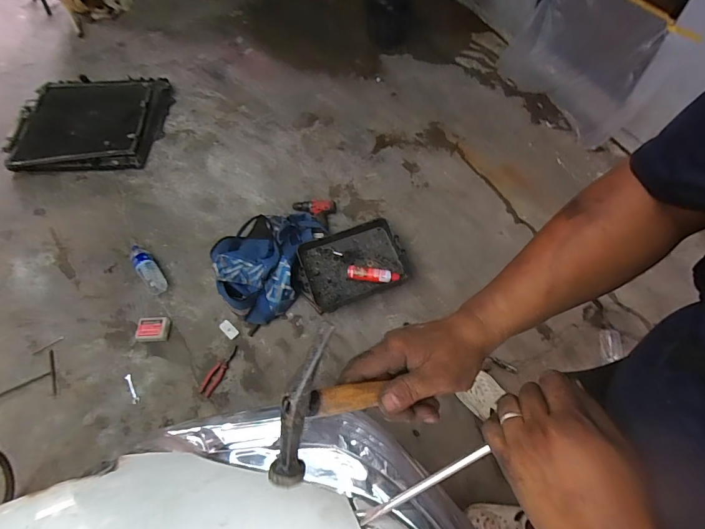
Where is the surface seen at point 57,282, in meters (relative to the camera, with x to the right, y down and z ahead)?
(-1.235, 0.077, 1.530)

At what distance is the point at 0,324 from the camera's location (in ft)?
4.827

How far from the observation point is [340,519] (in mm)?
380

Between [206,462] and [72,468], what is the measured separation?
117.8 centimetres

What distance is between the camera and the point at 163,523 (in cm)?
38.8

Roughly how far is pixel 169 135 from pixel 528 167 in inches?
68.60

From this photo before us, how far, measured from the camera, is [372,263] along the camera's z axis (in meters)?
1.423

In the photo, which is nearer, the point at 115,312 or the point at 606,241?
the point at 606,241

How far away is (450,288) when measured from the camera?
4.670 feet

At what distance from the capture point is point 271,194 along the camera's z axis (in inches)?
64.62

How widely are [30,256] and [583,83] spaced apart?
255.6 centimetres

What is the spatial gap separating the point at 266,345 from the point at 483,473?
84.5cm

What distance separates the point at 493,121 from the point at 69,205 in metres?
2.059

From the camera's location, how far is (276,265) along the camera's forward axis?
4.487ft

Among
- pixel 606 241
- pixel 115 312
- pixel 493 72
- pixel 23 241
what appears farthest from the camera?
pixel 493 72

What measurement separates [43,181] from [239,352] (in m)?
1.296

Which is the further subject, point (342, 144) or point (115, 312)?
point (342, 144)

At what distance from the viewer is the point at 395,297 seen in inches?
55.09

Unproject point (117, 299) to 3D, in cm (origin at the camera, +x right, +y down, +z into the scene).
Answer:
(-94.8, 14.2, 147.4)

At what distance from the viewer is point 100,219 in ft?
5.512

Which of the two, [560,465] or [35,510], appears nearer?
[560,465]

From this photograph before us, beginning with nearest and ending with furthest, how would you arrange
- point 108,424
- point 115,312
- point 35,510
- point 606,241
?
point 606,241 → point 35,510 → point 108,424 → point 115,312

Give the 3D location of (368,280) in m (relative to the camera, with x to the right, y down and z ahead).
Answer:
(0.060, 0.060, 1.385)
